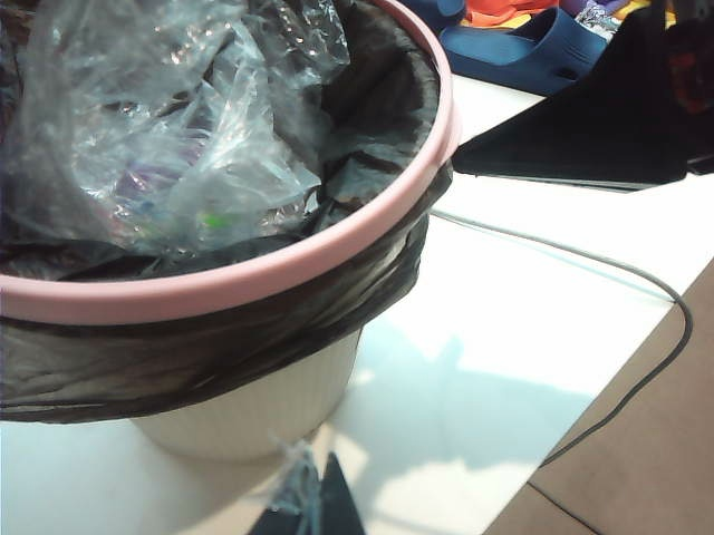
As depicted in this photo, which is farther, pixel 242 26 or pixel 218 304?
pixel 242 26

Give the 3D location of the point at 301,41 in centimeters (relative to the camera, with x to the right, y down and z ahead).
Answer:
(-3.3, -11.6, 25.9)

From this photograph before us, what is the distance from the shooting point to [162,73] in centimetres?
23.3

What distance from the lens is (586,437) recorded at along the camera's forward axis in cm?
120.8

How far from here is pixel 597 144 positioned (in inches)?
7.48

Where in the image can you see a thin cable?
(688, 326)

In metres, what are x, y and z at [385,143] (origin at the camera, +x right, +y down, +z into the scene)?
(0.008, -0.056, 0.226)

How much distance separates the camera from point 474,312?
476 mm

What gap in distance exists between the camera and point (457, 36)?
2.367ft

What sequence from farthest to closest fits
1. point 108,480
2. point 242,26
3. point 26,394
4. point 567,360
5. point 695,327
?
point 695,327, point 567,360, point 108,480, point 242,26, point 26,394

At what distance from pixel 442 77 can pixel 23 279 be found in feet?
0.616

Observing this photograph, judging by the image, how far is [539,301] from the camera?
490 millimetres

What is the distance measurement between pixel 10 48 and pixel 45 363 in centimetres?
17.0

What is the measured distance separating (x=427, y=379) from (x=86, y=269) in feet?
1.031

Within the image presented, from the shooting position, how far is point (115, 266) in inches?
6.85

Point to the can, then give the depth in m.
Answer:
(258,402), 0.285 m

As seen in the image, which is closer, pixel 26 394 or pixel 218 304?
pixel 218 304

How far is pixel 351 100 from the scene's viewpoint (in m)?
0.282

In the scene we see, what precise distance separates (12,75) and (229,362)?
182 mm
